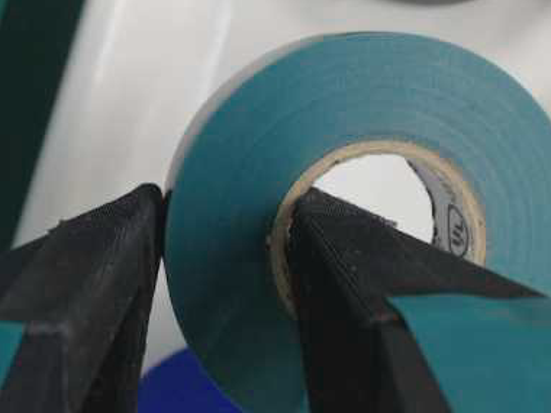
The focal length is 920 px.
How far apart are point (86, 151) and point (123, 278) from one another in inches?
3.11

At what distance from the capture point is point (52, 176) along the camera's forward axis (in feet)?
0.637

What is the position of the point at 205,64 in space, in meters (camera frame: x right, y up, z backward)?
(-0.018, 0.036, -0.234)

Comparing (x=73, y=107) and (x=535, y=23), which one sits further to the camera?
(x=535, y=23)

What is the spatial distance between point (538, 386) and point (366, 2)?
0.563 ft

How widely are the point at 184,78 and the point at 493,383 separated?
0.165 m

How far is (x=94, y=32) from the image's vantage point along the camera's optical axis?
0.196 meters

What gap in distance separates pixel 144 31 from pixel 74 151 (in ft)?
0.111

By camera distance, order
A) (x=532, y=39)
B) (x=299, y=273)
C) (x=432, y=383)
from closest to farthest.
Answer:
(x=432, y=383)
(x=299, y=273)
(x=532, y=39)

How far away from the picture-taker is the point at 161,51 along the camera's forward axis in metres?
0.220

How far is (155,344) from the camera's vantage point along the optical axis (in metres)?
0.230

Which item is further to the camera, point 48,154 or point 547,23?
point 547,23

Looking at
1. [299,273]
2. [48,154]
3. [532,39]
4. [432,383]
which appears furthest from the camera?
[532,39]

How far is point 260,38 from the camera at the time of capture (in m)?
0.235

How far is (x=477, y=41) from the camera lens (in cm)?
23.4

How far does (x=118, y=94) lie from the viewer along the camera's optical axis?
0.206m

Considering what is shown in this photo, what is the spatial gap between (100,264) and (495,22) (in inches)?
5.84

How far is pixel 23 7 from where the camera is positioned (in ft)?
0.778

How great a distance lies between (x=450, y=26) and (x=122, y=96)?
0.280 feet

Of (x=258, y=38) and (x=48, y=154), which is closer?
(x=48, y=154)

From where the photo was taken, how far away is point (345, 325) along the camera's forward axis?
101 millimetres

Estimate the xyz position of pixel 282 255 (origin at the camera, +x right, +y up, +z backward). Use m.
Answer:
(0.001, -0.008, -0.143)

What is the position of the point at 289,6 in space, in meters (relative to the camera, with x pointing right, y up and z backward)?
(0.004, 0.051, -0.236)
